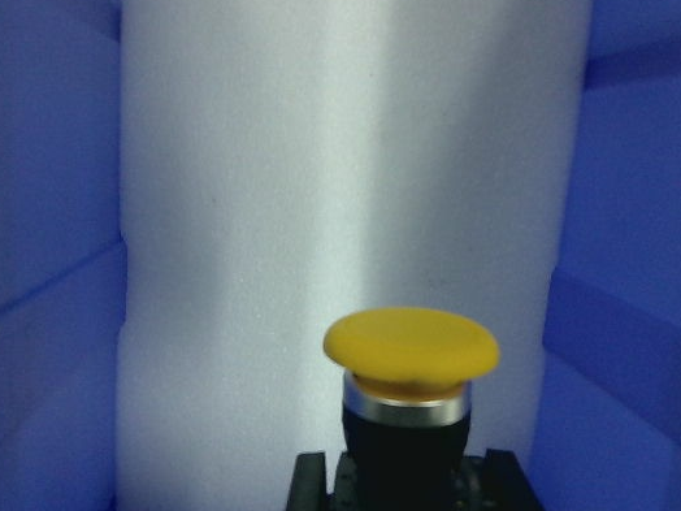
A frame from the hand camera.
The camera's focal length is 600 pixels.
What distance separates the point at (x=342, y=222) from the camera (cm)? The camera is 23.5 cm from the point at (x=342, y=222).
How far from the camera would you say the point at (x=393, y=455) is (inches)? 5.0 in.
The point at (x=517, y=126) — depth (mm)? Estimated at 233 mm.
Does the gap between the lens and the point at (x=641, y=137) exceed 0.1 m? yes
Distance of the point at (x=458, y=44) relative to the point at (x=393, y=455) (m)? That's roughly 0.160 m.
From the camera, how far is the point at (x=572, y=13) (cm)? The depth is 22.7 cm.
